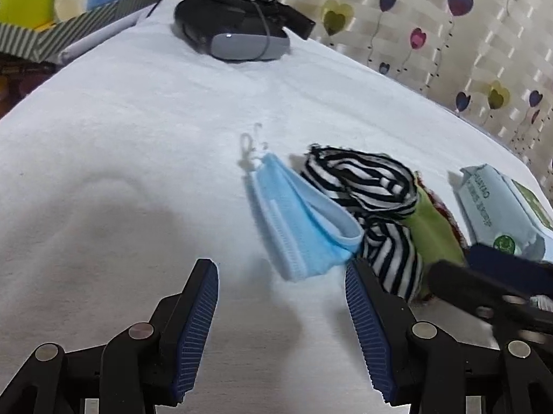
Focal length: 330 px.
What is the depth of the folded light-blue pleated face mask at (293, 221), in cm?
20.6
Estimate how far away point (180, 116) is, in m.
0.26
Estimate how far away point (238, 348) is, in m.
0.15
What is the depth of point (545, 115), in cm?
73.6
